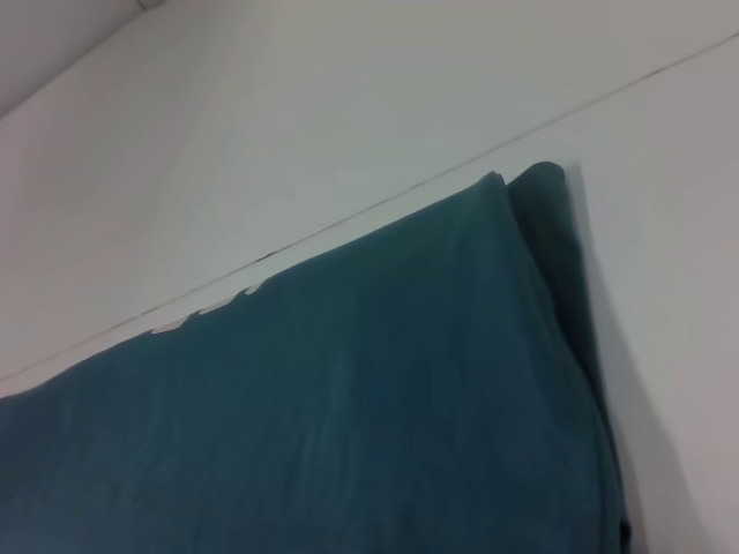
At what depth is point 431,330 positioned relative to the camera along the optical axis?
328 millimetres

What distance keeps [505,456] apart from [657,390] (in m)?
0.06

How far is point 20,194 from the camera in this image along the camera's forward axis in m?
0.84

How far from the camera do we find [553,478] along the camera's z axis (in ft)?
0.83

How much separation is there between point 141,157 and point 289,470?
447mm

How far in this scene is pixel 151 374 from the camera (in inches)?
17.91

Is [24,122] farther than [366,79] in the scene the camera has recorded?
Yes

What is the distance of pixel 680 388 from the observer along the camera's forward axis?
251mm

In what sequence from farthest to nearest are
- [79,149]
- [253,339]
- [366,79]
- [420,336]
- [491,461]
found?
[79,149]
[366,79]
[253,339]
[420,336]
[491,461]

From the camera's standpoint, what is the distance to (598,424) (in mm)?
255

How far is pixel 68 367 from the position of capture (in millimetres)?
528

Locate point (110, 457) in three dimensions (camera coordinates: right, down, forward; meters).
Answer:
(-0.161, 0.108, 0.428)

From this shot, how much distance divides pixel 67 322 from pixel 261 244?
21.1 cm

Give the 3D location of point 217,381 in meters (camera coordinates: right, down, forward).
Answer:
(-0.092, 0.059, 0.408)

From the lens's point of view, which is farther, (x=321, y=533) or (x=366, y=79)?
(x=366, y=79)

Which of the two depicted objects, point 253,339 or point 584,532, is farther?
point 253,339

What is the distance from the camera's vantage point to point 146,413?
432 millimetres

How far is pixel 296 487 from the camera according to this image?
32.5 cm

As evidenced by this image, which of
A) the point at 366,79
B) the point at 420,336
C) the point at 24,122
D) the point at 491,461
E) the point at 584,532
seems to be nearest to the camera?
the point at 584,532

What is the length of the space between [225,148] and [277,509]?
1.140 feet

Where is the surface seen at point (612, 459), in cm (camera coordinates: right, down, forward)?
(8.3, 6.3, 24.7)

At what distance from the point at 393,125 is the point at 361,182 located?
0.05 meters

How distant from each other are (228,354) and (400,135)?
17.4 cm
